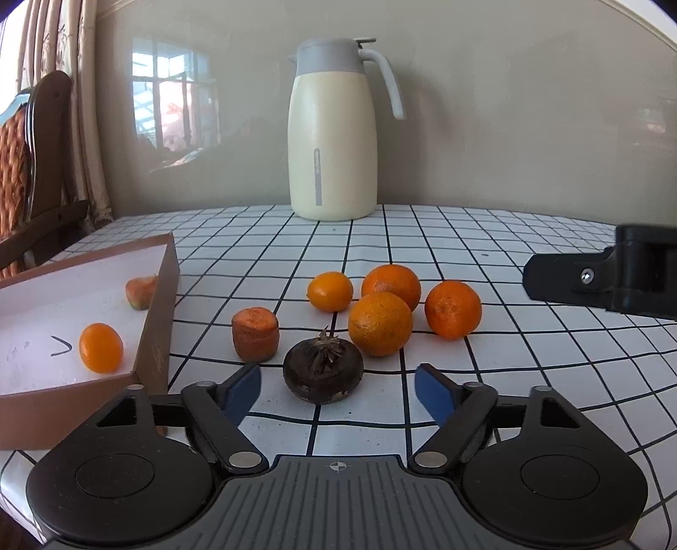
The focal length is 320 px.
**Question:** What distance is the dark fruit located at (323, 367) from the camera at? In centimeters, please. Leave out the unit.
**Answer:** 15.4

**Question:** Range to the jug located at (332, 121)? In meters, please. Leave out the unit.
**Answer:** 0.373

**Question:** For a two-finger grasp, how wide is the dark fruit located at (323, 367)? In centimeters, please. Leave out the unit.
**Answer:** 4.2

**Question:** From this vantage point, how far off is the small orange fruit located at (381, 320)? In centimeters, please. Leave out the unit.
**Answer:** 17.8

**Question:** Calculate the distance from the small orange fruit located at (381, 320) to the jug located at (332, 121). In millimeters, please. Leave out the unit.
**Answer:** 313

